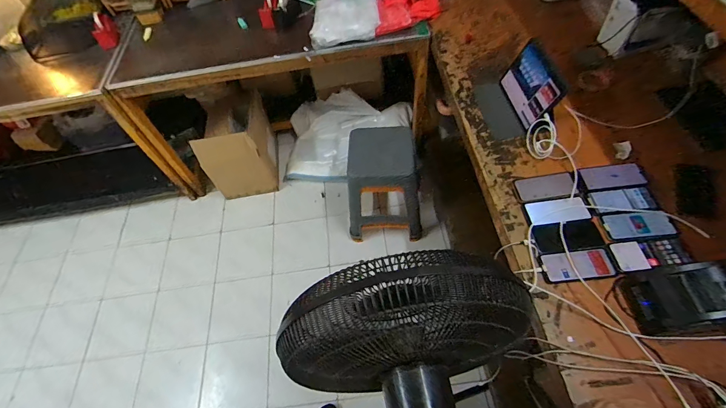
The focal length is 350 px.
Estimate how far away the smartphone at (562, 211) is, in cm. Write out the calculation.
Opposite edges: (526, 215), (586, 207)
Physical span across the view ≈ 16.2 cm
Span in the image = √((586 - 526)² + (215 - 207)²) = 61 px
Distance = focal length · physical span / span in the image = 350 · 16.2 / 61 = 93.0 cm
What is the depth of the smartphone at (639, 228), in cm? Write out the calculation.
Opposite edges: (604, 228), (672, 222)
Physical span across the view ≈ 17.4 cm
Span in the image = √((672 - 604)² + (228 - 222)²) = 68 px
Distance = focal length · physical span / span in the image = 350 · 17.4 / 68 = 89.6 cm
